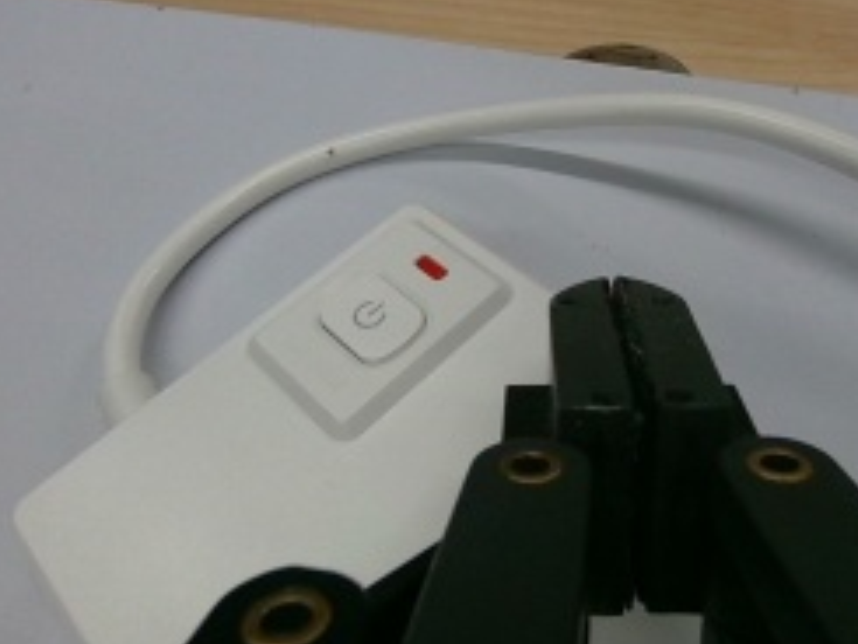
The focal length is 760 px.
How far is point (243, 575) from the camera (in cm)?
10.6
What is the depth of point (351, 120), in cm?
20.4
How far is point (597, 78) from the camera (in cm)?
20.5
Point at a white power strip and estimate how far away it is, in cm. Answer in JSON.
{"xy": [292, 460], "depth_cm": 11.6}
